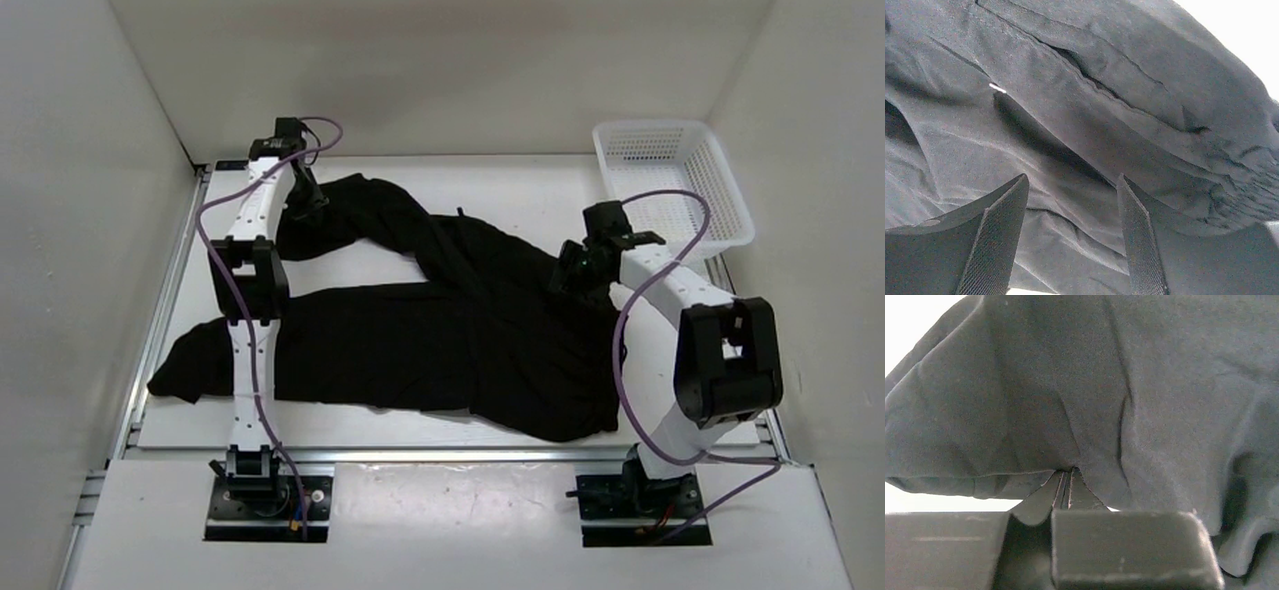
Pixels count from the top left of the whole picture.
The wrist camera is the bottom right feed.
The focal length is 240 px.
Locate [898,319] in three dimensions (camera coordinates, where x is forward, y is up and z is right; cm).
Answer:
(12.9, 6.7, -9.6)

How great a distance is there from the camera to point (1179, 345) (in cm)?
13.0

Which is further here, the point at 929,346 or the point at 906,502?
the point at 906,502

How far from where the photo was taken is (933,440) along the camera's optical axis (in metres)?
0.128

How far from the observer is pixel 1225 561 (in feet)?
0.715

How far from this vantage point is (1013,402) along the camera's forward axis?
0.134 meters

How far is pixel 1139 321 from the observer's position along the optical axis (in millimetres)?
124

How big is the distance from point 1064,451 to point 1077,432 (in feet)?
0.046

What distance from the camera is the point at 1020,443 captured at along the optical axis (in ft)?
0.472

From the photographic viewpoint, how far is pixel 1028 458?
14.7 centimetres

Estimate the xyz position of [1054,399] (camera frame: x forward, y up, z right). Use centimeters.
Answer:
(13.5, 2.5, -1.3)

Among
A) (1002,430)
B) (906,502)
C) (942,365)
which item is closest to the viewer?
(942,365)

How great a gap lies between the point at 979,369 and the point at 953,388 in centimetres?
1.6

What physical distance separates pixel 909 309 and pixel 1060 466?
117mm

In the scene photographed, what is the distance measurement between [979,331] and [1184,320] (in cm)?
10.4

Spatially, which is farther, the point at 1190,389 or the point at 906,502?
the point at 906,502

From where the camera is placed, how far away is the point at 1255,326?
0.429 ft

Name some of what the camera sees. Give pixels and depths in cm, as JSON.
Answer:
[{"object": "trousers", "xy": [1070, 388], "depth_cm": 13.2}]
